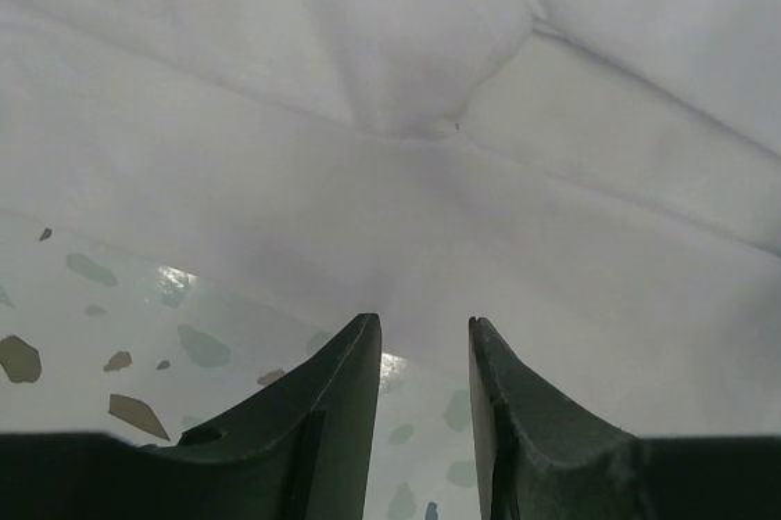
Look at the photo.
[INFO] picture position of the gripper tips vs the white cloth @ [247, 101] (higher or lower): lower
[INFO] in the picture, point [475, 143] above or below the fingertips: above
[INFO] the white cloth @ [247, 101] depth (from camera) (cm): 18.1
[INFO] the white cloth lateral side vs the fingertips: left
